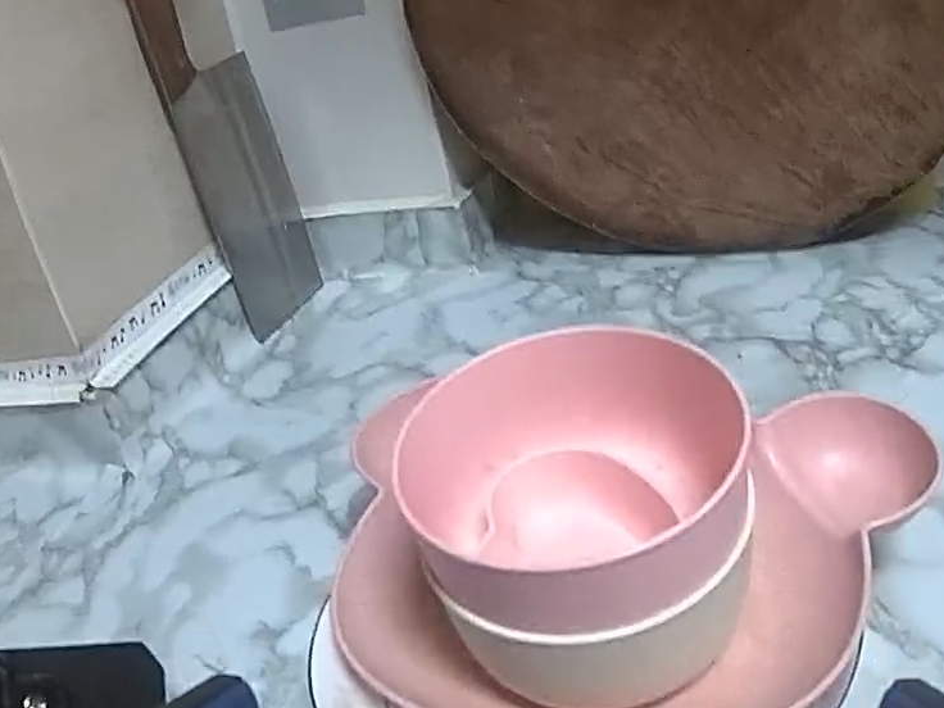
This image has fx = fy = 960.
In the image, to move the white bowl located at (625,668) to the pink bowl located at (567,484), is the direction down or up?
up
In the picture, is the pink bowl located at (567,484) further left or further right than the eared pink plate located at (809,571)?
left
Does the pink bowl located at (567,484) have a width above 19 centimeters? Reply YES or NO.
NO
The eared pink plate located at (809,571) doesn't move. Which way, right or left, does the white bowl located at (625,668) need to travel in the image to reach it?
right
